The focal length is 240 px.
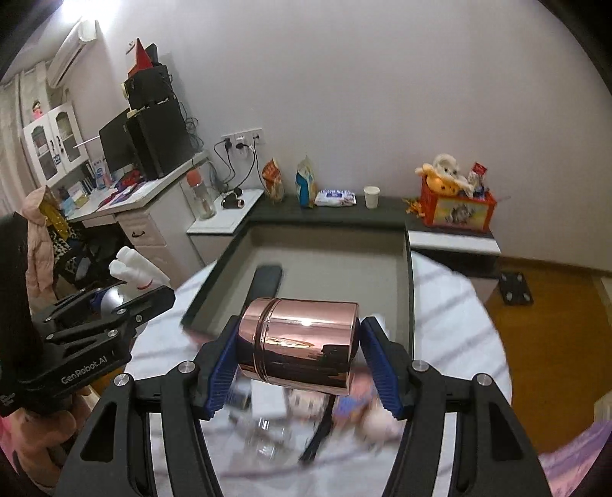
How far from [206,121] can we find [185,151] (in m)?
0.207

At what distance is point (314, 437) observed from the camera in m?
0.193

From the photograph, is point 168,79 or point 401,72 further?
point 168,79

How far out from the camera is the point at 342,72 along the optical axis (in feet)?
2.470

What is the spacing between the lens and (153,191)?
86.4 cm

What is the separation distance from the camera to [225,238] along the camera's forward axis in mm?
1067

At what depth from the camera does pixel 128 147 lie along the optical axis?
42.14 inches

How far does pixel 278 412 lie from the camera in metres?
0.215

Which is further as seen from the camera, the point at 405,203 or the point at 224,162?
the point at 224,162

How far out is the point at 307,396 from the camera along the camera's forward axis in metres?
0.219

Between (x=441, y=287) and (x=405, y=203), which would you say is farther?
(x=405, y=203)

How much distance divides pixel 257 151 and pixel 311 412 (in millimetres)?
1203

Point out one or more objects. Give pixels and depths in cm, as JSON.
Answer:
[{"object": "silver-and-white figurine", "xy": [126, 277], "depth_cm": 13.2}, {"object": "rose-gold cylindrical tin", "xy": [298, 344], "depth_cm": 9.3}, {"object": "open box", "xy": [411, 291], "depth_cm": 26.1}, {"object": "black remote", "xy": [266, 281], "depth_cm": 36.2}]

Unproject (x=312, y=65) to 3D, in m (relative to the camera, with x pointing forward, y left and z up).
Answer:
(0.758, -0.047, 0.849)

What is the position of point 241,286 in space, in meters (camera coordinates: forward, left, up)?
(0.379, 0.100, -0.041)

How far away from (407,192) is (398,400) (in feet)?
3.942

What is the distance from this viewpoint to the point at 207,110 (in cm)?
100.1

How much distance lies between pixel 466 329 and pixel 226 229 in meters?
1.003
